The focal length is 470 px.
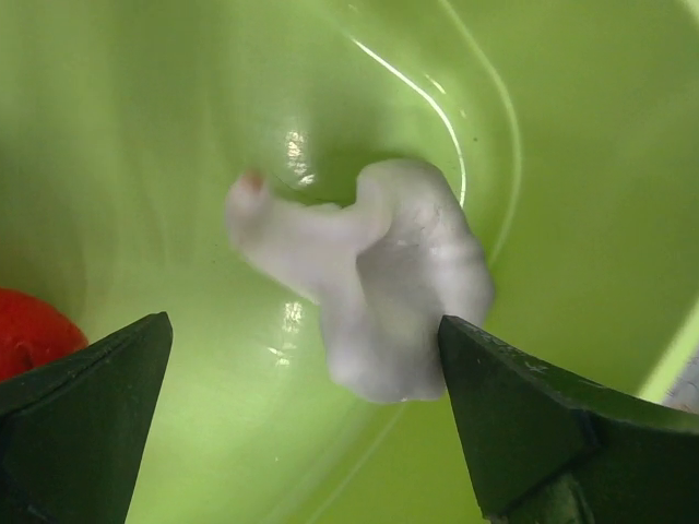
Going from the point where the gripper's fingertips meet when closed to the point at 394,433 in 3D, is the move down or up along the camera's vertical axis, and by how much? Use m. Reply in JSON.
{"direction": "down", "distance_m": 0.049}

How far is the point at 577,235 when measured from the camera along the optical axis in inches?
5.73

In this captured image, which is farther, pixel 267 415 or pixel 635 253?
pixel 267 415

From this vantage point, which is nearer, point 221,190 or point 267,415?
point 221,190

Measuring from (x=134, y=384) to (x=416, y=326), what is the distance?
83mm

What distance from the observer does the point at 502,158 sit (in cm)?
16.4

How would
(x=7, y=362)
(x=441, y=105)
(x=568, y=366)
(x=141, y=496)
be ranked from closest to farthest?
(x=7, y=362)
(x=568, y=366)
(x=441, y=105)
(x=141, y=496)

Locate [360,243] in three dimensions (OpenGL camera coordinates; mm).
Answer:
(3, 5, -138)

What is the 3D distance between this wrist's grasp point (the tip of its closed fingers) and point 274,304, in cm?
2.9

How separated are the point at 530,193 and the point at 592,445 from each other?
10.3cm

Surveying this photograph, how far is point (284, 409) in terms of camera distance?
0.19m

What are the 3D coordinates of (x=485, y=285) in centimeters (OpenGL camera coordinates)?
(4.5, -0.8, -16.0)

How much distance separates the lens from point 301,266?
13.7 centimetres

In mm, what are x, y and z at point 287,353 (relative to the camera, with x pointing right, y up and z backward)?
(-24, -36, -181)

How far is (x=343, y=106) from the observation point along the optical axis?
0.16 meters

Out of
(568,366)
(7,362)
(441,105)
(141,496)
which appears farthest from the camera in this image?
(141,496)

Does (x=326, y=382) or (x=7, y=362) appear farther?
(x=326, y=382)

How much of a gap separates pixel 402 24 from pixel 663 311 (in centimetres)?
10.8

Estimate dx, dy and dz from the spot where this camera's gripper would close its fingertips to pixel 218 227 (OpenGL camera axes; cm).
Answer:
(-3.0, 3.2, -1.2)

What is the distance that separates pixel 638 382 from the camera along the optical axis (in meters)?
0.12

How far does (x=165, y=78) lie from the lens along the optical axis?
0.466ft

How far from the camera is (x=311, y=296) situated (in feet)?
0.45

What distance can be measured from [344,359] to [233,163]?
0.245ft

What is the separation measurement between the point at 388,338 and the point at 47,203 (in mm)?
117

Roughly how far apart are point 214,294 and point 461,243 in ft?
0.29

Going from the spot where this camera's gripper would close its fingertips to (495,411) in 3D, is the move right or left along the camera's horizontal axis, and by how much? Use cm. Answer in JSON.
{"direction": "right", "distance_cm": 4.7}

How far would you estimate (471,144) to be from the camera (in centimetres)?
16.7
